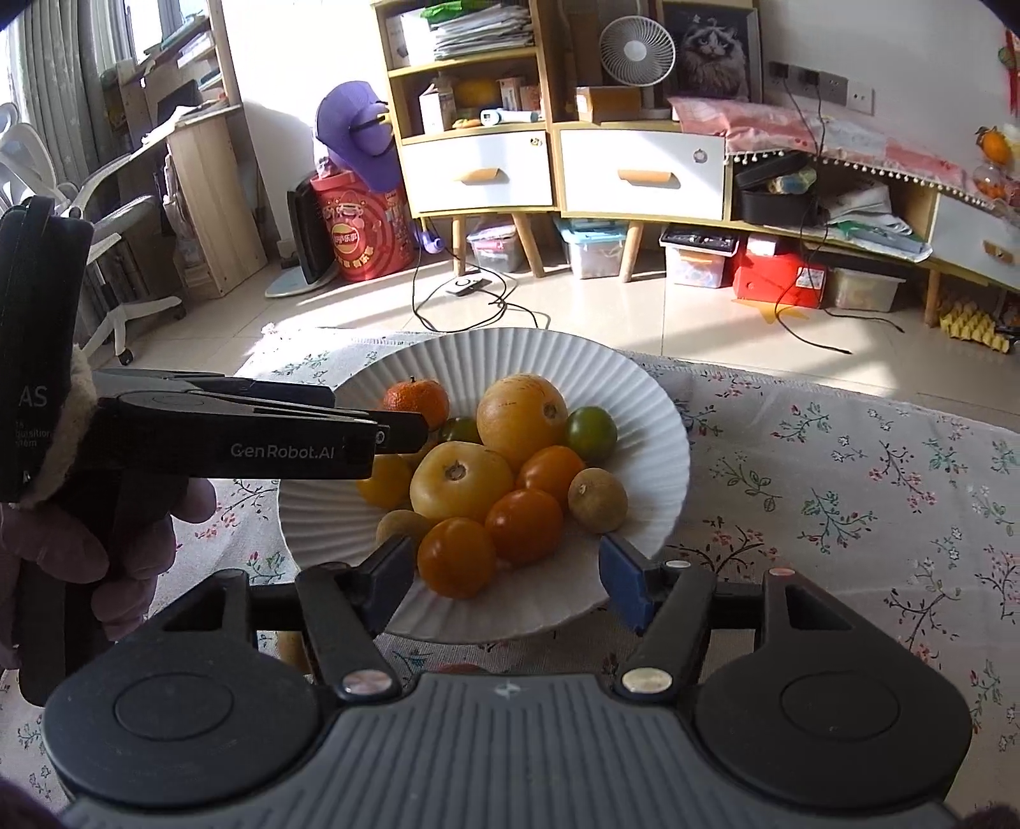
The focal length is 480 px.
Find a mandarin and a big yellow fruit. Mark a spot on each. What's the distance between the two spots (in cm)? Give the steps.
Mandarin: at (418, 398), depth ≈ 25.2 cm
Big yellow fruit: at (520, 411), depth ≈ 22.9 cm
Difference in the image plane ≈ 5.4 cm
Depth difference = 25.2 − 22.9 = 2.3 cm
Distance = √(difference in the image plane² + depth difference²) = √(5.4² + 2.3²) = 5.9 cm
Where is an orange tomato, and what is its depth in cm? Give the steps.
Location: (456, 558)
Edges: (457, 518), (457, 599)
Size in pixels = 599 − 518 = 81 px
Real size ≈ 3.2 cm
Depth = focal length × real size ÷ size in pixels = 480 × 3.2 ÷ 81 = 19.0 cm
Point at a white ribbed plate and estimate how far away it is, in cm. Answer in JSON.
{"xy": [663, 446], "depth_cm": 22.1}
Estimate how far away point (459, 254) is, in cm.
118.3
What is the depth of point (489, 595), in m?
0.183
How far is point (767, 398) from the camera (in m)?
0.282
